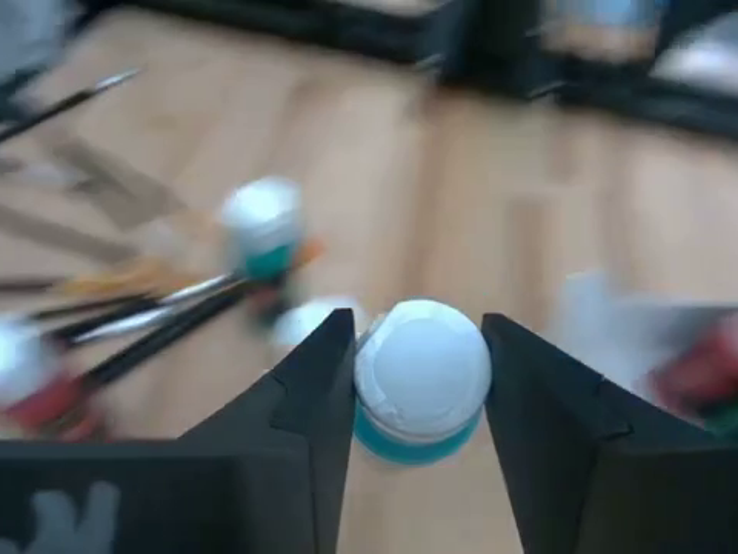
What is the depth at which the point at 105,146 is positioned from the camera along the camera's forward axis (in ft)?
1.23

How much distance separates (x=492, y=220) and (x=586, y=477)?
32.9 cm

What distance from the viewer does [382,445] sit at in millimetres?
97

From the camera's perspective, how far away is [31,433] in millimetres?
210

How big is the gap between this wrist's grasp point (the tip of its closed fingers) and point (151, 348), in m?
0.23

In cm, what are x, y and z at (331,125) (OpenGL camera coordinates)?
(-3.1, 12.6, -41.6)

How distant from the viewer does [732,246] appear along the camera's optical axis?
0.39 metres

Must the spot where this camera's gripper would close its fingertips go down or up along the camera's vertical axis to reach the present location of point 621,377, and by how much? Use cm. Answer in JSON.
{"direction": "down", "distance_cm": 4.5}

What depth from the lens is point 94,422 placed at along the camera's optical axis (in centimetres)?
24.1

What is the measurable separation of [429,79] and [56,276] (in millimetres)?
345

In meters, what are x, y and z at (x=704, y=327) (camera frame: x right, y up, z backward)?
(0.192, -0.029, -0.278)

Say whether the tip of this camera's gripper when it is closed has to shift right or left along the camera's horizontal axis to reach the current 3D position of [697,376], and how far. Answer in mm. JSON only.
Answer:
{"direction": "right", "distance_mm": 168}

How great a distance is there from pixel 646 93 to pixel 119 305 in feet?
1.60

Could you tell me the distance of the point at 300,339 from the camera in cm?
19.5

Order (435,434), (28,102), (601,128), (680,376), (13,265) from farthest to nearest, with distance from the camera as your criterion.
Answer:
(601,128) → (28,102) → (13,265) → (680,376) → (435,434)

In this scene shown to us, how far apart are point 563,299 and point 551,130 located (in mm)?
183

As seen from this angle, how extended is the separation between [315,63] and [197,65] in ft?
0.34

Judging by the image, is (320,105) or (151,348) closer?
(151,348)

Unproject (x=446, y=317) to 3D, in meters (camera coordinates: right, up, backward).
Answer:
(0.015, -0.008, -0.096)

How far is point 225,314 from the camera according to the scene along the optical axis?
0.31 meters

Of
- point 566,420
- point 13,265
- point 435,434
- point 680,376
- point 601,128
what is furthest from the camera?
point 601,128

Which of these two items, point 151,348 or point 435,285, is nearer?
point 151,348

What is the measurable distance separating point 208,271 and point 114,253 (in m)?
0.06

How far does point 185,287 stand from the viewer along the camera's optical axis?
0.31 metres

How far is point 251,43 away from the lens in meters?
0.47

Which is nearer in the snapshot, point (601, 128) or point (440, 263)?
point (440, 263)

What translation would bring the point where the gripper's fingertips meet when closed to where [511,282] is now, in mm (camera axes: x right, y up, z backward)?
(86, 15, -237)
